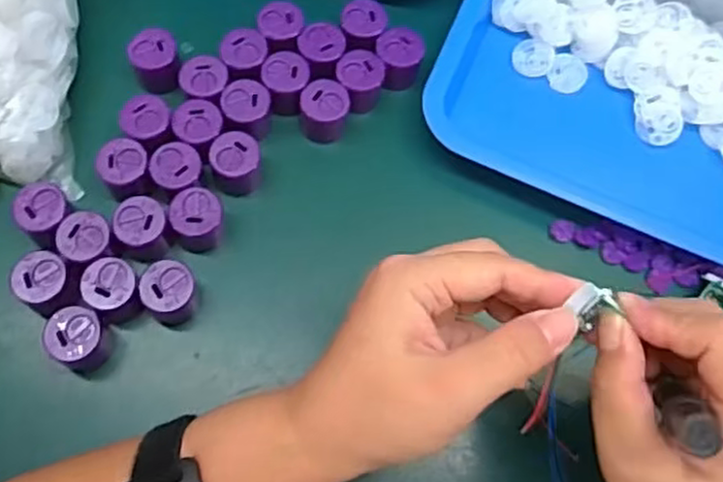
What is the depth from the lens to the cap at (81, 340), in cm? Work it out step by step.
Edges: (42, 340), (112, 340)
Real span across the view ≈ 3.6 cm
Span in pixels = 112 - 42 = 70 px
Focal length ≈ 710 px
Depth = focal length · real span / span in pixels = 710 · 3.6 / 70 = 36.5 cm
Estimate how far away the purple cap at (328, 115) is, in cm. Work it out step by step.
Edges: (323, 78), (324, 144)
Real span across the view ≈ 4.0 cm
Span in pixels = √((324 - 323)² + (144 - 78)²) = 66 px
Depth = focal length · real span / span in pixels = 710 · 4.0 / 66 = 43.0 cm
